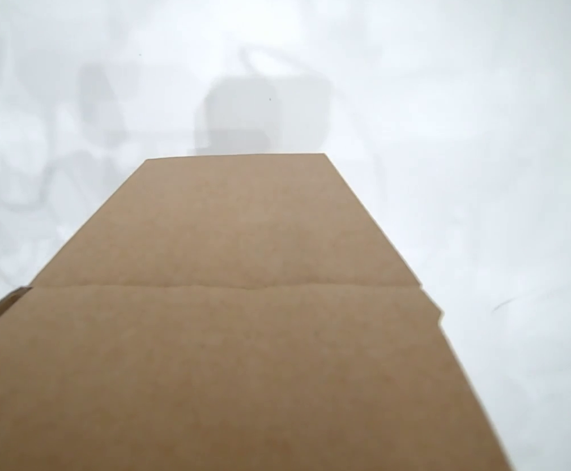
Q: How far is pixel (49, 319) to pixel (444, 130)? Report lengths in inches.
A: 7.8
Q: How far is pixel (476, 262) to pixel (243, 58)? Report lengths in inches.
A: 8.0
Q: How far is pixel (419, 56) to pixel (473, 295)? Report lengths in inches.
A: 6.7
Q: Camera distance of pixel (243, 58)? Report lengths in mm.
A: 141
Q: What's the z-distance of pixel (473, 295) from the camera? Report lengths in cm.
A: 21.8
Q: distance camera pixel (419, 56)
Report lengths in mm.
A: 145
